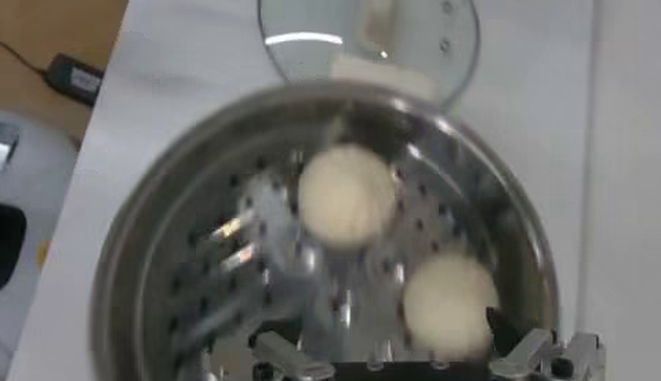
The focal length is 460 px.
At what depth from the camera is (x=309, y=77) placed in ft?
1.817

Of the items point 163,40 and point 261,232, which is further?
point 163,40

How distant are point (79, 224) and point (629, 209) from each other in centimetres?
60.0

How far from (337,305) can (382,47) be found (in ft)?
1.053

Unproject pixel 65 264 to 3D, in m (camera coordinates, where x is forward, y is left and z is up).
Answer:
(0.483, 0.266, -0.076)

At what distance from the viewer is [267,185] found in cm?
37.3

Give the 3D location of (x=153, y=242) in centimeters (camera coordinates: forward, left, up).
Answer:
(34.5, 12.8, -3.8)

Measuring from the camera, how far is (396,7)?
0.586 metres

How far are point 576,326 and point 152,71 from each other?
0.580 metres

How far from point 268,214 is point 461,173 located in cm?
15.6

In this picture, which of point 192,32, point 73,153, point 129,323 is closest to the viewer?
point 129,323

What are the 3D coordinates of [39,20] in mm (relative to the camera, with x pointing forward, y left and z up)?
(1324, 777, 455)

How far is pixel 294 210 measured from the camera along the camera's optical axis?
37.1 cm

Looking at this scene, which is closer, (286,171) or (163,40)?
(286,171)

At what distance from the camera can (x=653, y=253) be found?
438 millimetres

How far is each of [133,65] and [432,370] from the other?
0.507 meters

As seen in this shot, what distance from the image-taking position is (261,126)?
338mm

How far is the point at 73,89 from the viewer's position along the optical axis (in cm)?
124.9

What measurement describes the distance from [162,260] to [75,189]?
0.217m

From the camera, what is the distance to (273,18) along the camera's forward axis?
0.570 metres

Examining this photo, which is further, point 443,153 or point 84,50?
point 84,50

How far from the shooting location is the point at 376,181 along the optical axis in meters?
0.341

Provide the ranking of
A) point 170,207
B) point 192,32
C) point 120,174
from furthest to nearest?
1. point 192,32
2. point 120,174
3. point 170,207
